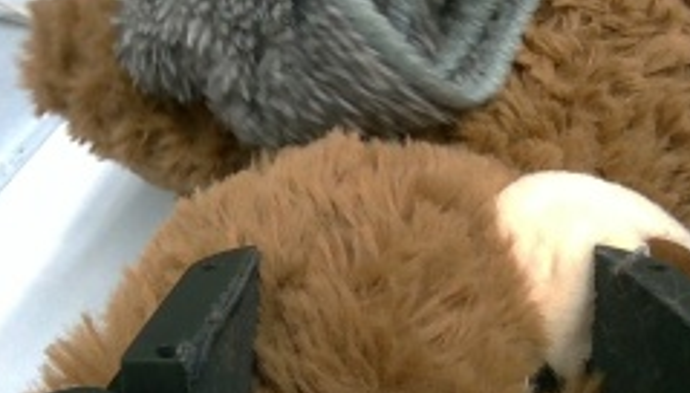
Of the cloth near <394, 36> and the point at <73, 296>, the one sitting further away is the point at <73, 296>.
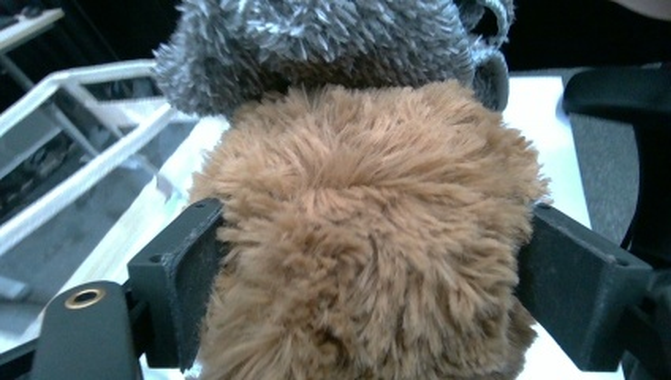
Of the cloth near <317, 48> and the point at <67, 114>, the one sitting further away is the point at <67, 114>.
